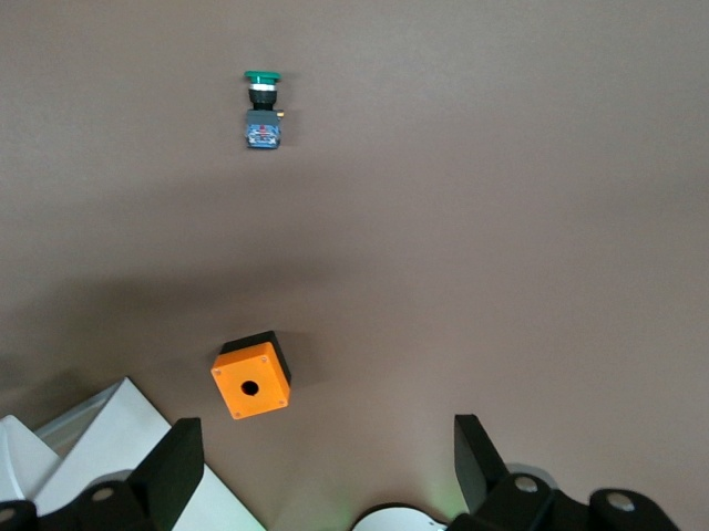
Tell me the sideways offset of the orange box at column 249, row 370 relative to the end effector. Reply in plain English.
Should be 0.114 m to the left.

How far does the hand need to go straight ahead to be even with the orange box? Reply in plain English.
0.340 m forward.

